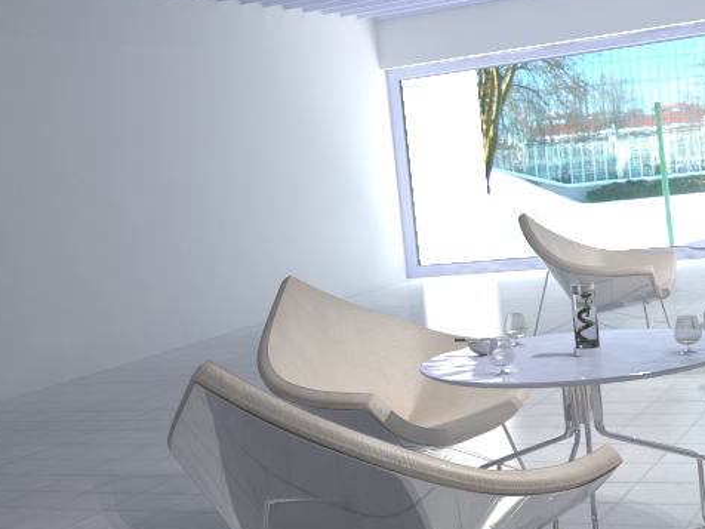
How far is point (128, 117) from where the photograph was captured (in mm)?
8779

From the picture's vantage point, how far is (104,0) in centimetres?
863

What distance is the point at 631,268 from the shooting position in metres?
6.43

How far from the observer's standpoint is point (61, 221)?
8063mm

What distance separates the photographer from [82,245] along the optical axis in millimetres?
8230

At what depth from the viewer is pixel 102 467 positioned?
207 inches

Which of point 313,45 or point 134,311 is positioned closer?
point 134,311

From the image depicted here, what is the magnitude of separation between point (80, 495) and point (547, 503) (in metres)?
2.73

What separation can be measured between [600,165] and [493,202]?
120cm

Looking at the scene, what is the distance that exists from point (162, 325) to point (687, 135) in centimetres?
639

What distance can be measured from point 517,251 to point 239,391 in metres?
11.8

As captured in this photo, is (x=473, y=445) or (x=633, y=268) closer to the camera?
(x=473, y=445)

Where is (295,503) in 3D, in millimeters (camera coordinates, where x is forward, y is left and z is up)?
(2457, 108, -449)

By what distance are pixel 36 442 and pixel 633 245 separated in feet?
28.4

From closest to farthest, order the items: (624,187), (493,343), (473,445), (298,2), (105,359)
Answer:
(493,343) < (473,445) < (105,359) < (298,2) < (624,187)

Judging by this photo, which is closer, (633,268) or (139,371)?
(633,268)

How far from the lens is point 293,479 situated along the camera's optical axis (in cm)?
241

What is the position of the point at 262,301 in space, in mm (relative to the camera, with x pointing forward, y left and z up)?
(10222, 701, -290)

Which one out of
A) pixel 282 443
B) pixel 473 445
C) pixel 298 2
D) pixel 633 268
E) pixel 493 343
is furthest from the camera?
pixel 298 2

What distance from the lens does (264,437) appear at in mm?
2370

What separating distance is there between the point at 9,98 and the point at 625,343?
5.11 metres

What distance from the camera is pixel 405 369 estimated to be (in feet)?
14.2

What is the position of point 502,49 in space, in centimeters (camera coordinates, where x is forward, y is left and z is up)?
(1195, -134, 192)
